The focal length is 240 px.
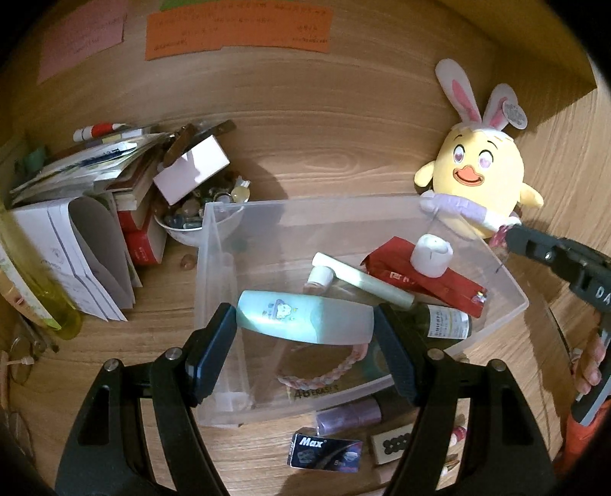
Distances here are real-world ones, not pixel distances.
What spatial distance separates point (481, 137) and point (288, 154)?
0.894ft

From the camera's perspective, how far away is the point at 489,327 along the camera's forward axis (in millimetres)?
117

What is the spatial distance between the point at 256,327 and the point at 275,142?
0.766ft

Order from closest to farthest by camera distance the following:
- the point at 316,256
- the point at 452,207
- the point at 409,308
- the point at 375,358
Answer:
the point at 375,358 < the point at 409,308 < the point at 316,256 < the point at 452,207

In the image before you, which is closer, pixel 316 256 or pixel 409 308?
pixel 409 308

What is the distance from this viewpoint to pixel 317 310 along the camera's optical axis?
0.113 meters

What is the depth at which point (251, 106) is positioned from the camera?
9.07 inches

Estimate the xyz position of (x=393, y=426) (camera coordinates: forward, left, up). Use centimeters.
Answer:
(13.2, -6.8, -13.9)

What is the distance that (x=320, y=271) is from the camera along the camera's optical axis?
211mm

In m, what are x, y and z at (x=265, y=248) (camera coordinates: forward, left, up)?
(0.228, 0.039, -0.002)

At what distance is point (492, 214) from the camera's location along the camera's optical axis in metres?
0.227

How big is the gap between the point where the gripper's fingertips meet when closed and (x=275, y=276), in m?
0.107

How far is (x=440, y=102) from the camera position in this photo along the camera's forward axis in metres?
0.273

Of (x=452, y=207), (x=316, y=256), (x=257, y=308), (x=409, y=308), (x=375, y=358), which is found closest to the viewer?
(x=257, y=308)

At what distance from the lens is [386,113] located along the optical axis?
27.6 centimetres

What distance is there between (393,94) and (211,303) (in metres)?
0.327

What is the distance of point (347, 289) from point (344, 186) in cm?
18.0

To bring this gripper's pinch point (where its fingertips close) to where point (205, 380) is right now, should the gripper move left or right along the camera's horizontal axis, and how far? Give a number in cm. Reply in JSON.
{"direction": "left", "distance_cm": 3.5}

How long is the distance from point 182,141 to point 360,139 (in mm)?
231

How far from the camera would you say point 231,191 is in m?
0.233

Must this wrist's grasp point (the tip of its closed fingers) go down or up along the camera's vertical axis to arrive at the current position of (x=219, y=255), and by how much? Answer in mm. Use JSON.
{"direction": "up", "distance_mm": 27}

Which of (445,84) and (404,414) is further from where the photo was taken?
(445,84)

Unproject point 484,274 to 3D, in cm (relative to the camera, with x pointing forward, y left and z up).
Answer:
(18.8, -18.3, -2.8)

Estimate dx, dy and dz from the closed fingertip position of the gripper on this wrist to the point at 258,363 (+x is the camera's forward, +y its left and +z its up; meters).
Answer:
(0.036, 0.037, -0.057)

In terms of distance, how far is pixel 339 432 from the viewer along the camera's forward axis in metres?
0.126

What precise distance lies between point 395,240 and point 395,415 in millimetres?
176
